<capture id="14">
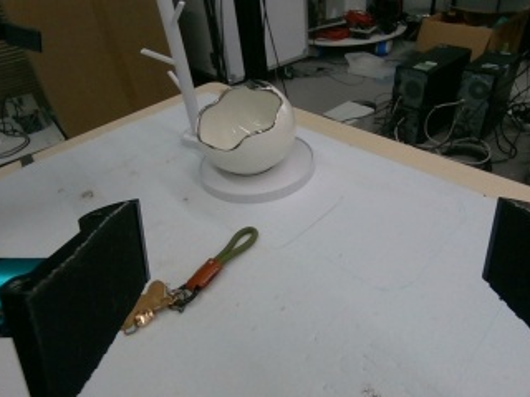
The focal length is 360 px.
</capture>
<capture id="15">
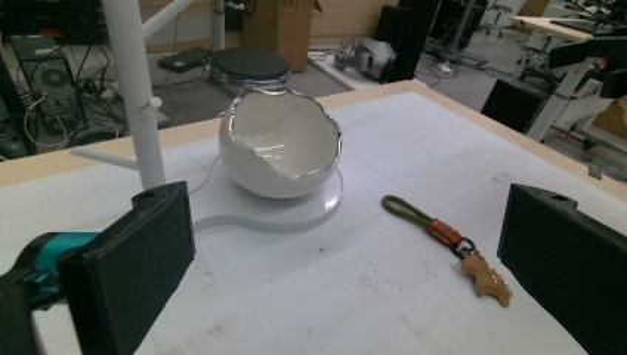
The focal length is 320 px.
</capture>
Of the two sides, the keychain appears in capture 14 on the left.
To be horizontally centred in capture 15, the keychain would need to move left.
